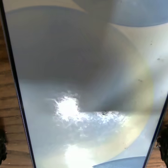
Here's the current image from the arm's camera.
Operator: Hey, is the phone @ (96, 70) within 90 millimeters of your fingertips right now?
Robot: Yes.
